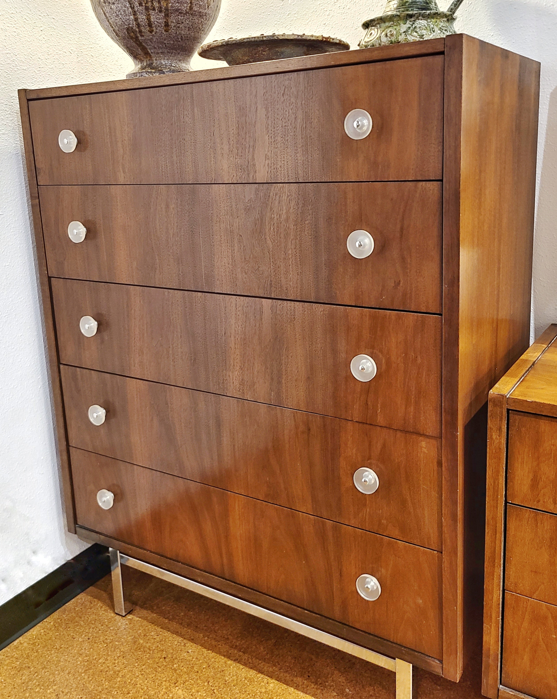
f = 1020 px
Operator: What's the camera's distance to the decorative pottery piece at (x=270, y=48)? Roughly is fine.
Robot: The distance from the camera to the decorative pottery piece at (x=270, y=48) is 194 centimetres.
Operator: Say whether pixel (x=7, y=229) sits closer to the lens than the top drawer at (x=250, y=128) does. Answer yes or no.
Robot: no
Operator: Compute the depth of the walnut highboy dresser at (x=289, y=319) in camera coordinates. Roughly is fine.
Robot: In this image, the depth of the walnut highboy dresser at (x=289, y=319) is roughly 188 centimetres.
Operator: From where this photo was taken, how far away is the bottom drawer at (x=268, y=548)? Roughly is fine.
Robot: Measured from the camera, the bottom drawer at (x=268, y=548) is 204 centimetres away.
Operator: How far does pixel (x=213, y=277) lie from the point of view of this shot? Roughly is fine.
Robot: Judging by eye, pixel (x=213, y=277) is 196 centimetres from the camera.
